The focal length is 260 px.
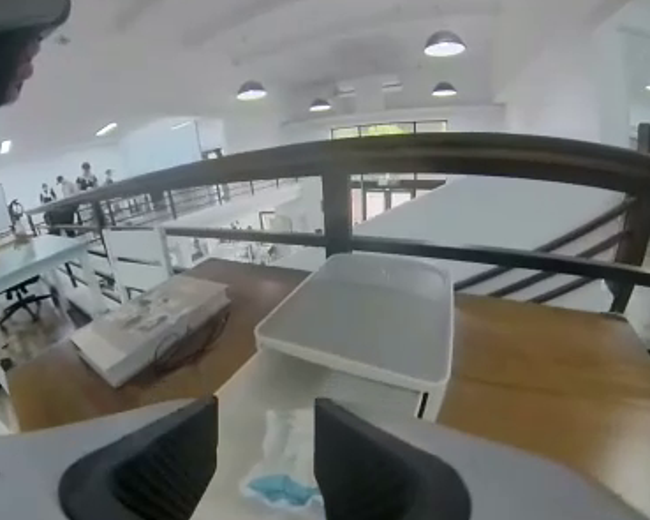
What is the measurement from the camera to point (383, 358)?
0.250 metres

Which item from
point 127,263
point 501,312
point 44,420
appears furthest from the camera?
point 127,263

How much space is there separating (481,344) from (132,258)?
3.454 feet

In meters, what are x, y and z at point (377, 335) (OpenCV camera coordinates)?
(0.058, 0.081, 0.284)

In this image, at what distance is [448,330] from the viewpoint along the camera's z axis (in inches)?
11.43

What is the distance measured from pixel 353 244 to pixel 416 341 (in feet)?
1.357

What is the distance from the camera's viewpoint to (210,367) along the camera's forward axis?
0.349 meters

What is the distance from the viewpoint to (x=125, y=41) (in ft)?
10.056

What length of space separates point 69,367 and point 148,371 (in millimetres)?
172

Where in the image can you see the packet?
[275, 469]

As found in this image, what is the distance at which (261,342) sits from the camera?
280 millimetres

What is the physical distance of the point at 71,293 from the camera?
190.7 centimetres

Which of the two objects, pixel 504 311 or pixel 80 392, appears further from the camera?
pixel 504 311

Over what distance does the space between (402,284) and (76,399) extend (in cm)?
51.6

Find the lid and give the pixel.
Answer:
(361, 314)

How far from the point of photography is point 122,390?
0.287 metres

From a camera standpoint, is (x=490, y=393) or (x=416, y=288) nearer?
(x=490, y=393)

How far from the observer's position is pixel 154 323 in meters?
0.384

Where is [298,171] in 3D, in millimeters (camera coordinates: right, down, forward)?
(-59, -213, 624)
